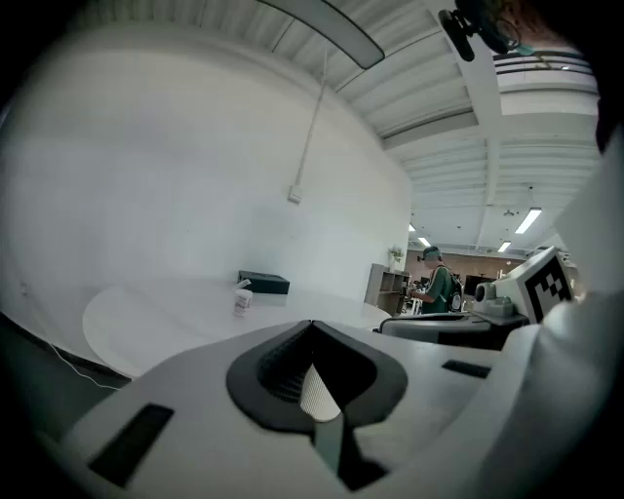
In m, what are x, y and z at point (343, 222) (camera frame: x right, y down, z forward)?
(0.261, -0.225, 1.173)

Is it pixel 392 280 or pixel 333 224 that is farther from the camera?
pixel 392 280

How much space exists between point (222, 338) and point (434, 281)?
1.537 meters

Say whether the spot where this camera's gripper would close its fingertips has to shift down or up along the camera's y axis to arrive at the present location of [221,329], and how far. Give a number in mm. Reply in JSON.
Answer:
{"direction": "down", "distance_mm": 155}

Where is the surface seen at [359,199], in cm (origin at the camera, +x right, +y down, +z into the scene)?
(43.7, -46.9, 127.7)

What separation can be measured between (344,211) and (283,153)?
0.638m

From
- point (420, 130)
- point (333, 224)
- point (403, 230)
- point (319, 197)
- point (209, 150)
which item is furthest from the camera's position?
point (403, 230)

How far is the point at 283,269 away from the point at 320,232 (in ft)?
1.215

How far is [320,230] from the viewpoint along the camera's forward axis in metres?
1.034

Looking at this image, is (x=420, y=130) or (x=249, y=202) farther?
(x=420, y=130)

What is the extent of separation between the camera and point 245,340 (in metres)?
0.076

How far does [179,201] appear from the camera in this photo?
529 mm

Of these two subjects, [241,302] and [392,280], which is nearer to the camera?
[241,302]

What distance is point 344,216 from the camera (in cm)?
117.6

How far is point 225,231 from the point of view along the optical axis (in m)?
0.678

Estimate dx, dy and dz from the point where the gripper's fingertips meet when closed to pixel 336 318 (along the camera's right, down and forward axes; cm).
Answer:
(9.8, 23.3, 47.2)

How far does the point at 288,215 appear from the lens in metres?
0.876

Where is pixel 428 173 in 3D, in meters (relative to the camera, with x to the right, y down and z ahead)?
(2.034, -1.333, 1.999)

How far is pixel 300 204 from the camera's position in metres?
0.922

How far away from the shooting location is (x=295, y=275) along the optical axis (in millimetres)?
946

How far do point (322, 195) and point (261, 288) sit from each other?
2.444 feet

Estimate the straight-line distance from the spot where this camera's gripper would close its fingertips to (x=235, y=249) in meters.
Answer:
0.729

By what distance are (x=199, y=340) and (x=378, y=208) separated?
172.8 centimetres

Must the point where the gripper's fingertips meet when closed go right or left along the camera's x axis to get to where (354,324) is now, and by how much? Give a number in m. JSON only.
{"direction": "right", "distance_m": 0.166}

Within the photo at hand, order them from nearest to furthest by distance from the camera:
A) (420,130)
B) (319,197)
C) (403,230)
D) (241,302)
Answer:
1. (241,302)
2. (319,197)
3. (420,130)
4. (403,230)

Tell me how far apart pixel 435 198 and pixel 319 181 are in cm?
323.0

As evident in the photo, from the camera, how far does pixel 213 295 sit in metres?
0.494
